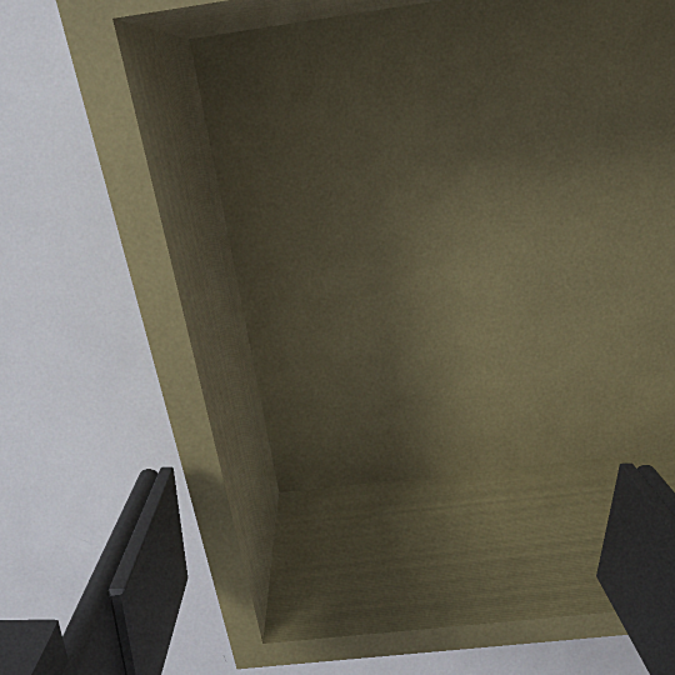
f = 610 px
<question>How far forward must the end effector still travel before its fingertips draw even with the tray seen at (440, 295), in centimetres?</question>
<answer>4.9</answer>
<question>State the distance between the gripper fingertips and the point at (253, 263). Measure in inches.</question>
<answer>2.5</answer>
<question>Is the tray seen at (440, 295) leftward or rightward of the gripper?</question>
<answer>right</answer>
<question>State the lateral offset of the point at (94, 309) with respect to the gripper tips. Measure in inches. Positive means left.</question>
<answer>2.5</answer>
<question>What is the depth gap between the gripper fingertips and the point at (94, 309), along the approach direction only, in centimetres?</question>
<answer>5.2</answer>
